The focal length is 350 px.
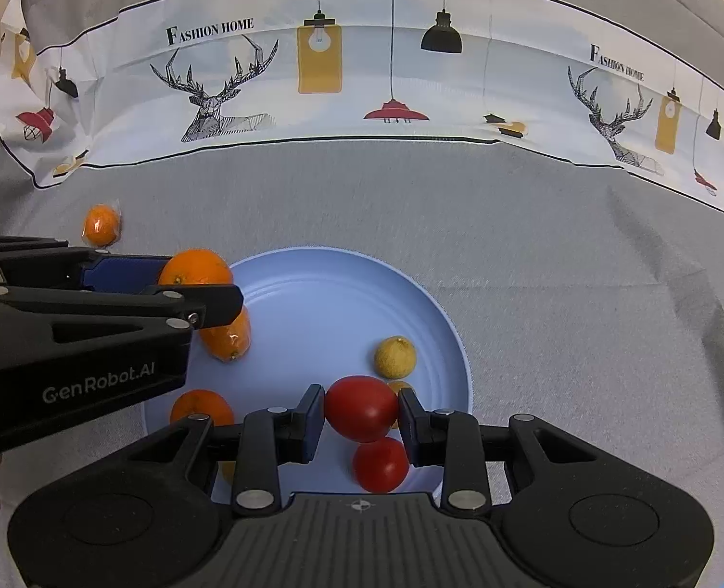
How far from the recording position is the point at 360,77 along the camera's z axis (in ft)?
1.443

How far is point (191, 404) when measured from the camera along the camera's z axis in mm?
178

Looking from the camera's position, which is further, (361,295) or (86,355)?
(361,295)

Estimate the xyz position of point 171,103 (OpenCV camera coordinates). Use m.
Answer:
(-0.286, -0.291, 0.429)

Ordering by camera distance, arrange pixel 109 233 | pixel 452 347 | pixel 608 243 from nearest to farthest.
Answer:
pixel 452 347, pixel 109 233, pixel 608 243

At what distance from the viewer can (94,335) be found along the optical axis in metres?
0.071

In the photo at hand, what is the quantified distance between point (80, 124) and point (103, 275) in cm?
52.6

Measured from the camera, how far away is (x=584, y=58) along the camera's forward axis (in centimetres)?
38.3

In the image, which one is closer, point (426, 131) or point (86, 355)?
point (86, 355)

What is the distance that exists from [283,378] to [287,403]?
0.017m

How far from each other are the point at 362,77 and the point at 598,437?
1.638ft

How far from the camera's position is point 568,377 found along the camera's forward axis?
0.224m

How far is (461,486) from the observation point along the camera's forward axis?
6.0cm

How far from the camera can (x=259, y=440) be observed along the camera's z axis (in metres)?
0.078

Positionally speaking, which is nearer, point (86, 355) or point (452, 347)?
point (86, 355)

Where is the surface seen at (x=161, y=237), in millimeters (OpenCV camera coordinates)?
(-186, -54, 294)

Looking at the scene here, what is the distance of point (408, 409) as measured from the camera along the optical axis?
0.115 metres

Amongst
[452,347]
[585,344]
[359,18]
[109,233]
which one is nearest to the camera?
[452,347]

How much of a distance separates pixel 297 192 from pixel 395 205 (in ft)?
0.303

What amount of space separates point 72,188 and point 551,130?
0.644m

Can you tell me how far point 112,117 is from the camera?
42.2cm

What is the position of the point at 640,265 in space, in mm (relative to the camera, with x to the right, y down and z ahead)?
(285, -33, 287)

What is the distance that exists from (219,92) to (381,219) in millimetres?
347
